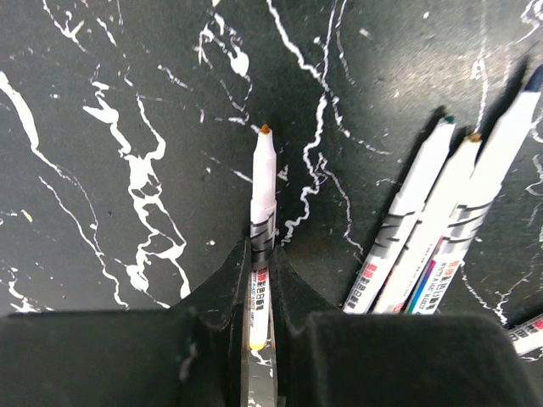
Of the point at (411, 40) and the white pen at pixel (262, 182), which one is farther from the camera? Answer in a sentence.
Between the point at (411, 40) and the white pen at pixel (262, 182), the one that lies farther from the camera is the white pen at pixel (262, 182).

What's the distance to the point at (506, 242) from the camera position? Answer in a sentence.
From the look of it, the point at (506, 242) is 12.5 centimeters from the camera.

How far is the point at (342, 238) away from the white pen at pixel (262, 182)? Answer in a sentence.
The direct distance between the point at (342, 238) and the white pen at pixel (262, 182) works out to 4.3 centimeters.

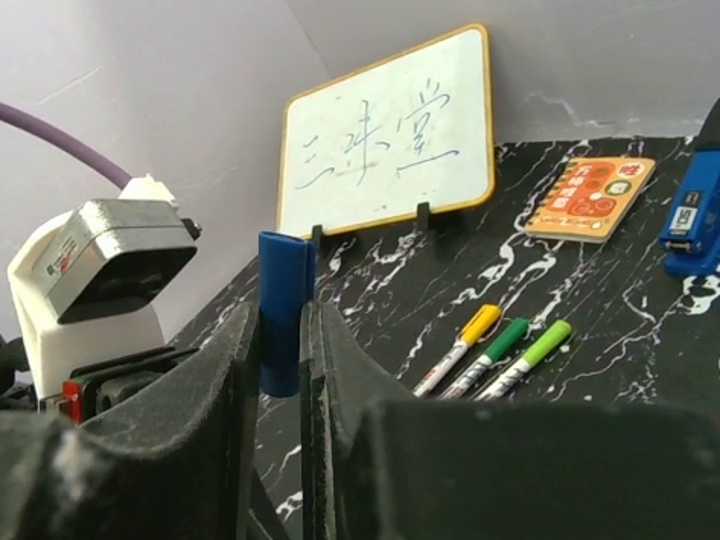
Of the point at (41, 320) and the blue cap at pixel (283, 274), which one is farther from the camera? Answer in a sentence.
Between the point at (41, 320) and the blue cap at pixel (283, 274), the one that lies farther from the camera is the point at (41, 320).

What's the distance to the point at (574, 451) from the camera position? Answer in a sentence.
From the look of it, the point at (574, 451) is 3.4 centimeters from the camera.

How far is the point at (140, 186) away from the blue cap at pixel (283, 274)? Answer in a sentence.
The direct distance between the point at (140, 186) and the blue cap at pixel (283, 274) works out to 10.7 centimeters.

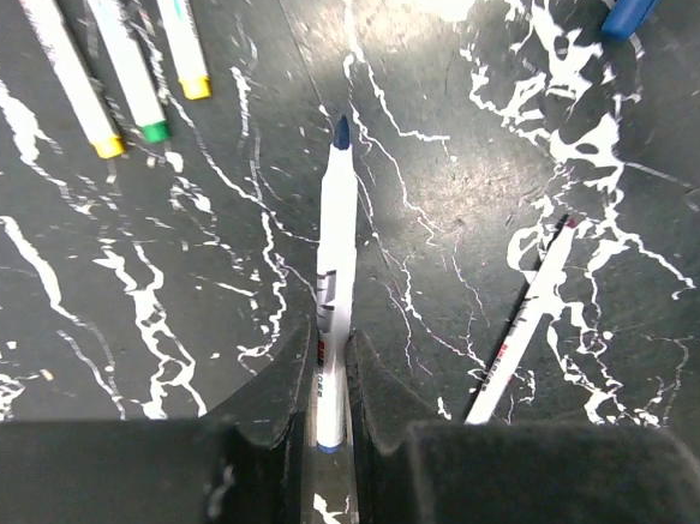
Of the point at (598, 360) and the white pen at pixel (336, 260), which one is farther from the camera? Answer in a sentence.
Between the point at (598, 360) and the white pen at pixel (336, 260), the one that lies farther from the camera is the point at (598, 360).

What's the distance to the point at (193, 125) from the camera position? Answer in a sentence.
From the look of it, the point at (193, 125) is 20.2 centimeters from the camera.

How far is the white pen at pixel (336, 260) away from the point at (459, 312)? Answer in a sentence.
The direct distance between the white pen at pixel (336, 260) and the point at (459, 312) works out to 12.7 centimeters.

